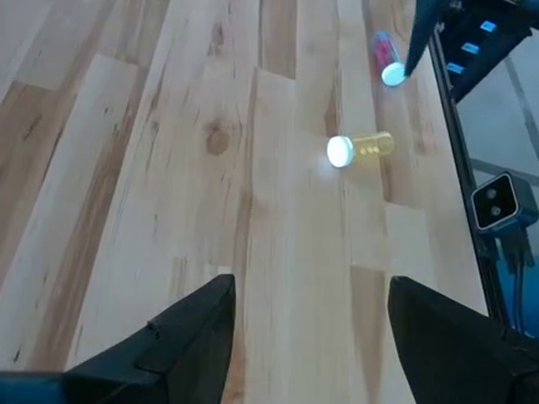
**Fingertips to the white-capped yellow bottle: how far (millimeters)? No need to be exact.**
about 301 mm

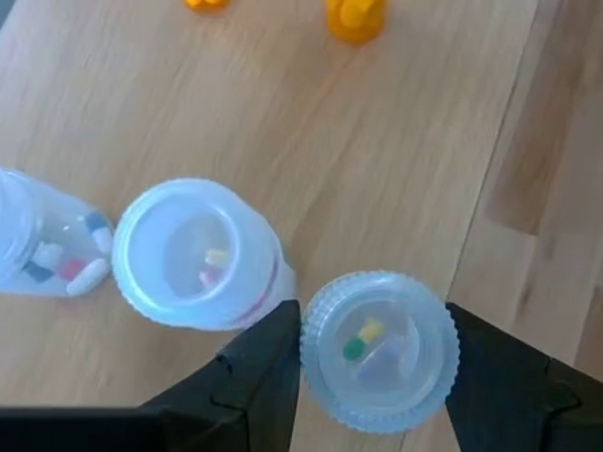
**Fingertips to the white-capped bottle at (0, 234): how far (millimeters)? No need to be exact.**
about 95 mm

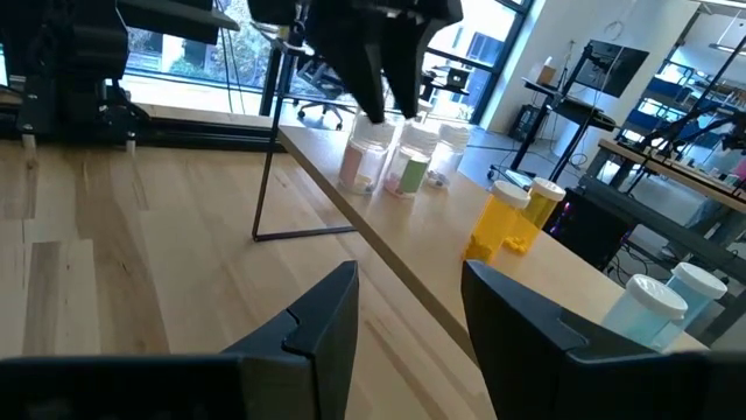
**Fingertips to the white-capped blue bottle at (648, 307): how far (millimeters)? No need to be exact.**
about 151 mm

